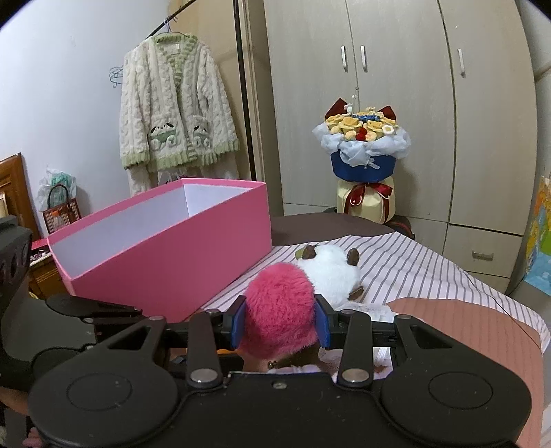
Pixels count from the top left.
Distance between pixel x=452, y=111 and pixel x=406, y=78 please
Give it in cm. ~19.3 cm
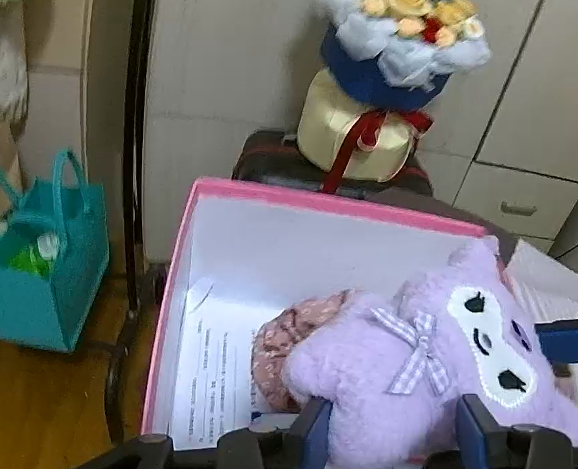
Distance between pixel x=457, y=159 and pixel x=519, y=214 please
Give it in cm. ~25.5 cm
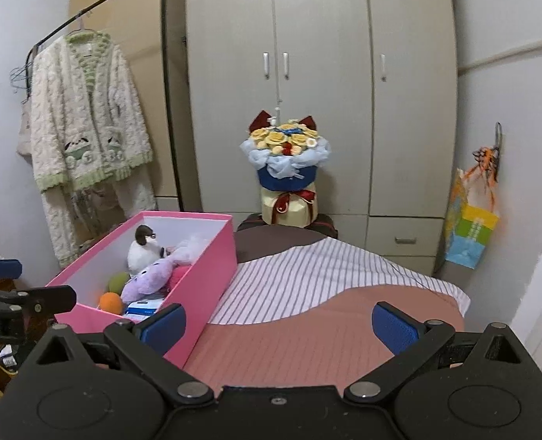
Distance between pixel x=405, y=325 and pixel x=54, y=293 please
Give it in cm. ~20.2 cm
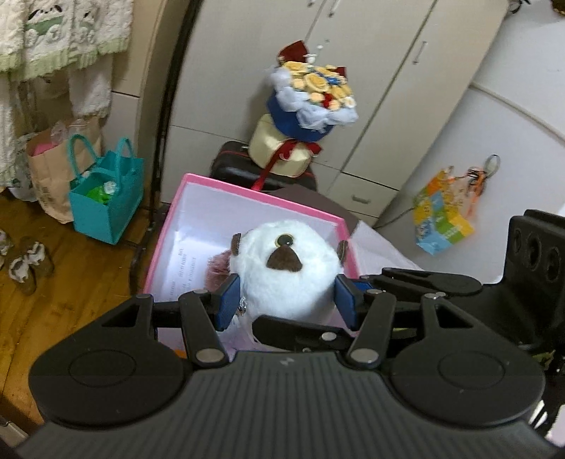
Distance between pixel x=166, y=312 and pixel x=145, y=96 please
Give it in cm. ~107.2 cm
